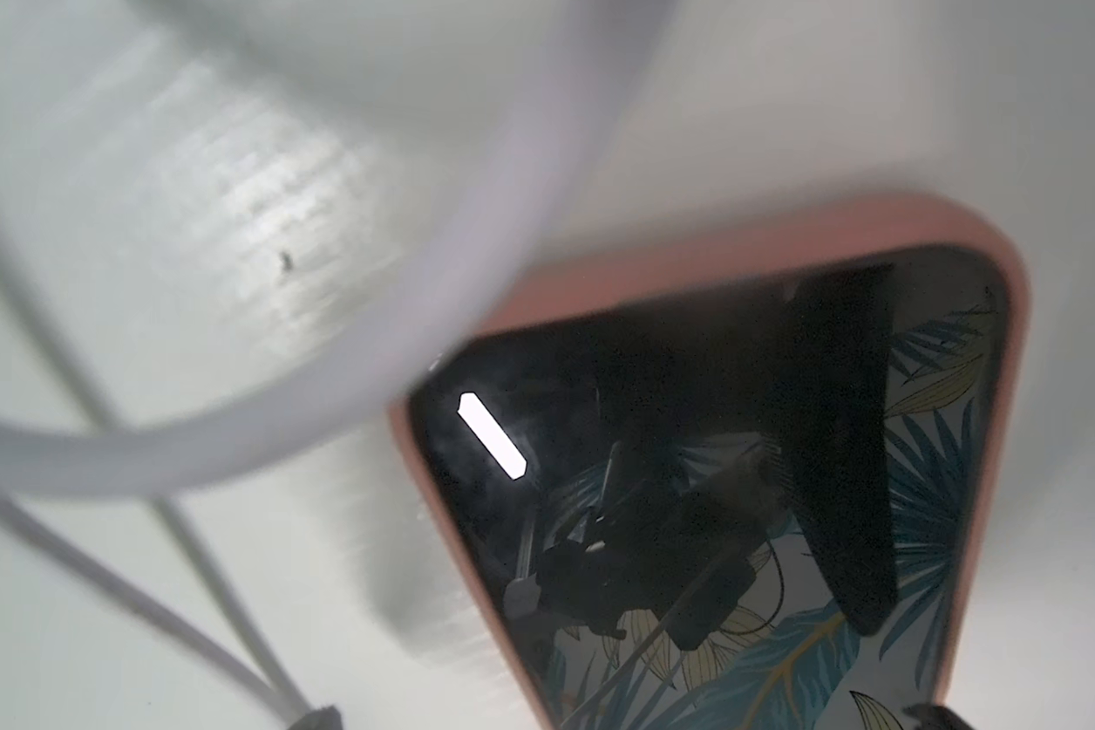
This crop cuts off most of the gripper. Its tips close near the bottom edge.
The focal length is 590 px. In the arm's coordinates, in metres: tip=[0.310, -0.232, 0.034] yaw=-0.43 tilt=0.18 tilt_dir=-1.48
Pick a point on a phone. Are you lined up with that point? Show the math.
Phone: pixel (695, 559)
Spot straight below the gripper: (621, 687)
Error right in the image ≈ 0.011 m
Error up in the image ≈ 0.028 m
Image right, in the arm's axes = (cos(yaw), sin(yaw)) = (cos(-0.43), sin(-0.43)) = (0.909, -0.417)
Image up, in the arm's axes = (-sin(yaw), cos(yaw)) = (0.417, 0.909)
Move = error right × image right + error up × image up = 0.011 × (0.909, -0.417) + 0.028 × (0.417, 0.909) = (0.022, 0.021) m
New position = tip + move = (0.310, -0.232) + (0.022, 0.021) = (0.332, -0.211) m
Length of the move = √(0.022² + 0.021²) = 0.030 m
Lined up (within 0.02 m)? 0.030 ≥ 0.02, so no
